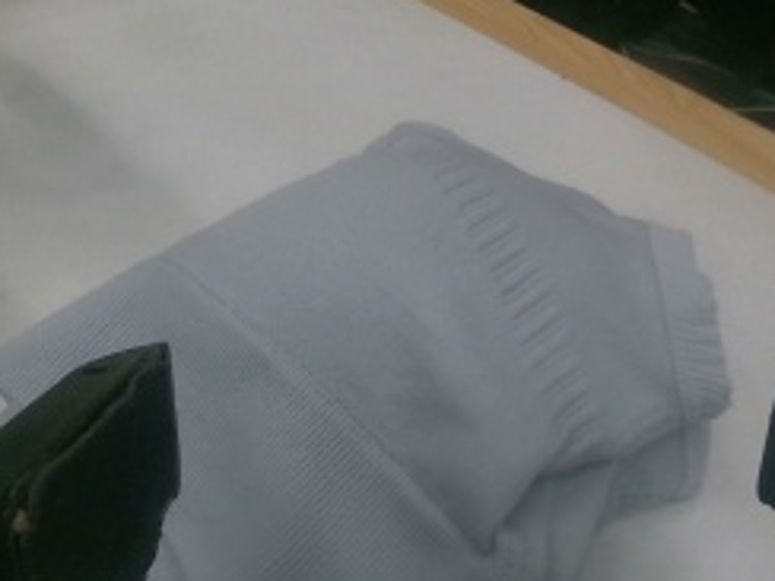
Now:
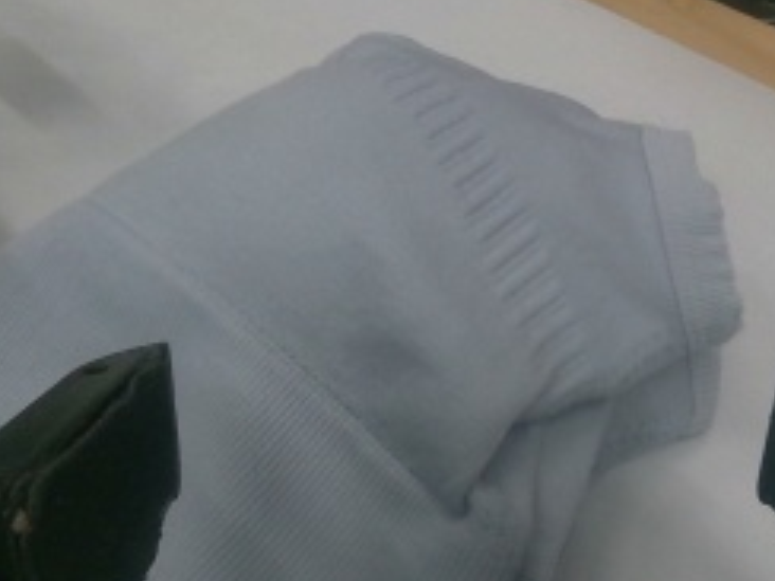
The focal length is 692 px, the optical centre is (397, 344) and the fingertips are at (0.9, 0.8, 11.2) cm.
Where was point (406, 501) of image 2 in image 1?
[439, 539]
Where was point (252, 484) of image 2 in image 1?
[304, 518]
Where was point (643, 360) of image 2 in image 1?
[644, 429]
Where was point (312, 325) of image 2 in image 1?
[365, 382]
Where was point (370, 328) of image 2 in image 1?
[416, 388]
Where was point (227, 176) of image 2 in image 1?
[292, 247]
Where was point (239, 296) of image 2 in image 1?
[301, 353]
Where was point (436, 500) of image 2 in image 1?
[467, 539]
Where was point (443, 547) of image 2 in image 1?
[470, 580]
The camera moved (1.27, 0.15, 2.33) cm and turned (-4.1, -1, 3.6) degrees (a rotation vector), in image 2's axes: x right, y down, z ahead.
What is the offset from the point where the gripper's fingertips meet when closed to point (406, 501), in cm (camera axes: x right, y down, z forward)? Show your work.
Match in image 1: (439, 539)
Lens distortion: small
With the camera's turn undone = (439, 539) rotated by (4.1, 1, -3.6) degrees = (461, 483)
Shift in x = 461 - 406 = 55 px
Pixels from centre = 461 - 397 = 64 px
Depth = (focal length * move right - pixels from centre * move ahead) / shift = (692 * 1.27 - 64 * 2.33) / 55 = (878.84 - 149.12) / 55 = 729.72 / 55 = 13.3 cm
Right of the camera = (x - centre x) * depth / focal length = (406 - 397) * 13.3 / 692 = 0.2 cm
Down from the camera = (y - centre y) * depth / focal length = (501 - 344) * 13.3 / 692 = 3.0 cm
From the fingertips = (right, down, depth) - fingertips = (0.2, 3.0, 13.3) - (0.9, 0.8, 11.2) = (-0.7, 2.2, 2.1) cm
Between the fingers? no
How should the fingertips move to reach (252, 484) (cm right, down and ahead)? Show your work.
Match in image 1: (304, 518)
Lens distortion: small
With the camera's turn undone = (304, 518) rotated by (4.1, 1, -3.6) degrees = (327, 471)
Shift in x = 327 - 252 = 75 px
Pixels from centre = 327 - 397 = -70 px
Depth = (focal length * move right - pixels from centre * move ahead) / shift = (692 * 1.27 - (-70) * 2.33) / 75 = (878.84 - (-163.1)) / 75 = 1041.94 / 75 = 13.9 cm
Right of the camera = (x - centre x) * depth / focal length = (252 - 397) * 13.9 / 692 = -2.9 cm
Down from the camera = (y - centre y) * depth / focal length = (484 - 344) * 13.9 / 692 = 2.8 cm
From the fingertips = (right, down, depth) - fingertips = (-2.9, 2.8, 13.9) - (0.9, 0.8, 11.2) = (-3.8, 2.0, 2.7) cm
Between the fingers? no
